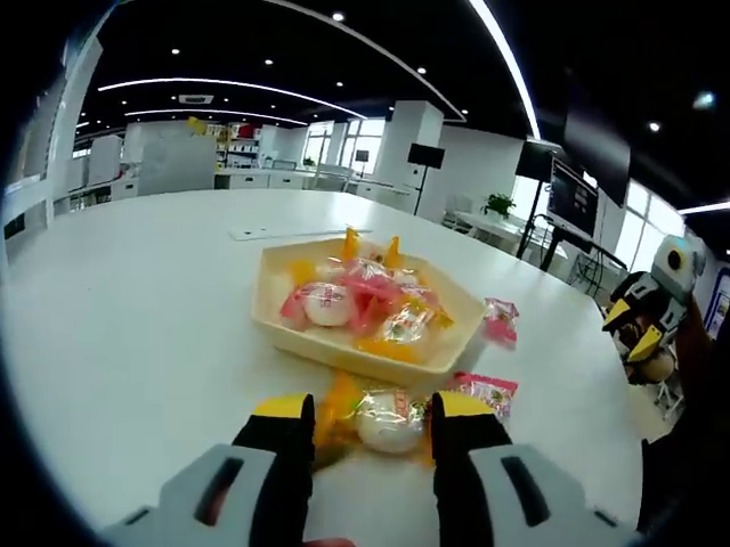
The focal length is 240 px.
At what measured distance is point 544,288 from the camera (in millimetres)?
447

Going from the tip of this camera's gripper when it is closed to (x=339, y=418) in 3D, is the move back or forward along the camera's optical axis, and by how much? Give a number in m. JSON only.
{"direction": "back", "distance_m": 0.027}

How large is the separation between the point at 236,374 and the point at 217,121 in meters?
7.760

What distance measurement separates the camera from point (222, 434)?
0.275 ft

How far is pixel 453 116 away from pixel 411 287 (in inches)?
207.02

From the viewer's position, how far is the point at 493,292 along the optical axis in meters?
0.344

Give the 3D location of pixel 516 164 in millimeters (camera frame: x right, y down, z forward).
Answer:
(2814, -2219, 3706)

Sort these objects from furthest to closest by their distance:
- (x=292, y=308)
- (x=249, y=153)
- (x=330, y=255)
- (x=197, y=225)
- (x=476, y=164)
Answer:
(x=249, y=153) > (x=476, y=164) > (x=197, y=225) > (x=330, y=255) > (x=292, y=308)

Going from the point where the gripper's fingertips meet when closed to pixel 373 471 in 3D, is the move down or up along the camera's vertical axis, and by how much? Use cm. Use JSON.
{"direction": "down", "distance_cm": 4.3}

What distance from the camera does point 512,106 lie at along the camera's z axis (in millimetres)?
2650

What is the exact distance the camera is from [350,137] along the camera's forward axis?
5246 mm

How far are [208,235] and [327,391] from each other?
32.1cm

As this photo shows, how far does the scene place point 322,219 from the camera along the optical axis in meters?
0.532

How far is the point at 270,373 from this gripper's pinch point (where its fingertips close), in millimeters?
62

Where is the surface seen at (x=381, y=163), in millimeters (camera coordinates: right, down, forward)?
(178, -2185, 4224)

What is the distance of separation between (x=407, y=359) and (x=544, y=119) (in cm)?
427.8

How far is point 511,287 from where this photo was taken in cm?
39.0

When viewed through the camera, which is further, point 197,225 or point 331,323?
point 197,225

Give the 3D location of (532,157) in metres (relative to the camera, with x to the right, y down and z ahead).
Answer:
(1.299, -0.978, 1.453)

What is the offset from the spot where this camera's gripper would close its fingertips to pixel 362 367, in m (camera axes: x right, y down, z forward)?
(-0.003, 0.000, 0.005)

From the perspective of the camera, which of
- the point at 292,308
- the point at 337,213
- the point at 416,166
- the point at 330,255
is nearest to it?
the point at 292,308

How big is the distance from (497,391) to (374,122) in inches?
241.25

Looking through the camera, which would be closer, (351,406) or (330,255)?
(351,406)

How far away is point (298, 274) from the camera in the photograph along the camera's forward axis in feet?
0.741

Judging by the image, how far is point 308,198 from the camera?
782 millimetres

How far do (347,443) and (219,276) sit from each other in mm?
206

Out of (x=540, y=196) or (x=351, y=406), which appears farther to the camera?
(x=540, y=196)
